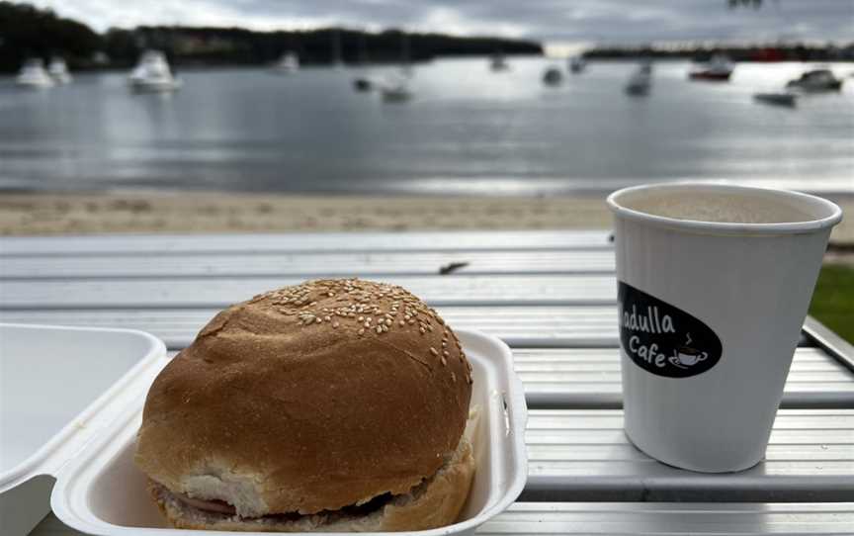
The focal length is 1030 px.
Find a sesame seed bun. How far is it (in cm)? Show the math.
Position in the image: (307, 402)
Endpoints: (138, 440), (468, 363)
Size in pixels = √((468 - 138)² + (440 - 363)²) = 339 px
True size ≈ 11.4 cm
Distance from the camera = focal length × true size / size in pixels = 1030 × 11.4 / 339 = 34.6 cm
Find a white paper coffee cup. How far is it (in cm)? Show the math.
Position in the image: (713, 313)
Endpoints: (687, 468), (732, 187)
Size in pixels = √((732 - 687)² + (468 - 187)²) = 285 px
True size ≈ 10.9 cm
Distance from the camera = focal length × true size / size in pixels = 1030 × 10.9 / 285 = 39.4 cm
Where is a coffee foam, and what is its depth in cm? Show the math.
Position in the image: (718, 208)
Endpoints: (623, 202), (814, 218)
Size in pixels = √((814 - 623)² + (218 - 202)²) = 192 px
True size ≈ 8.1 cm
Distance from the camera = focal length × true size / size in pixels = 1030 × 8.1 / 192 = 43.5 cm
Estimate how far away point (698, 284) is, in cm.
38.3
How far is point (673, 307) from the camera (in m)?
0.391
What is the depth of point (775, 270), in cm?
37.6
